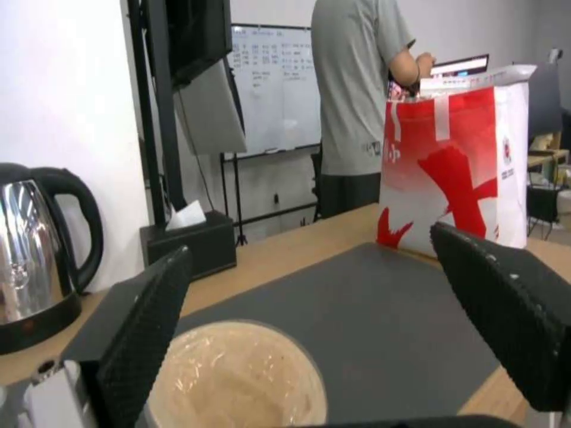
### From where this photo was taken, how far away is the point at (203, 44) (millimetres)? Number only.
737

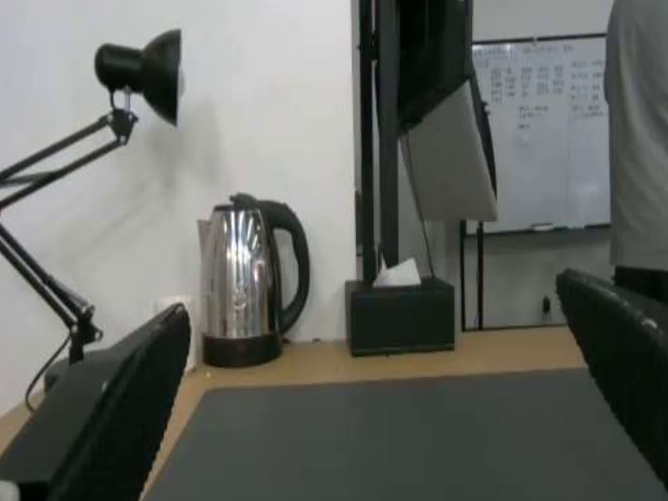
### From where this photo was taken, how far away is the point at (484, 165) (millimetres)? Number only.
1861

